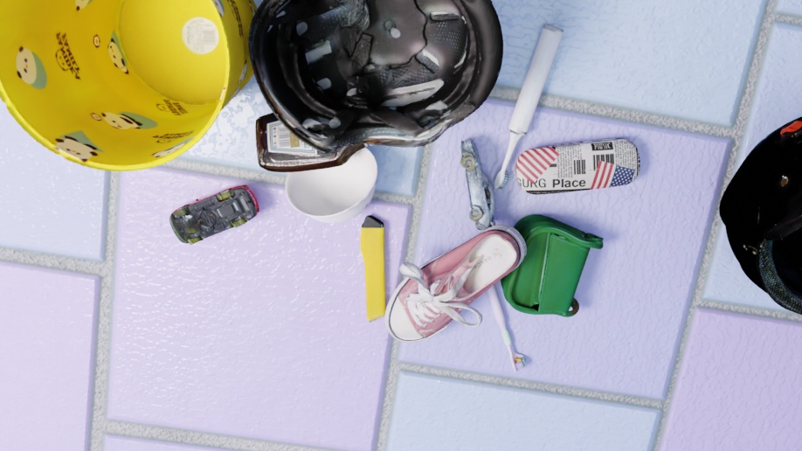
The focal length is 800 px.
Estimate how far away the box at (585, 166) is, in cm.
104.4
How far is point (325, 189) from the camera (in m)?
0.99
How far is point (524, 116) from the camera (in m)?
1.01
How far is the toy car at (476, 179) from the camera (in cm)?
103.7
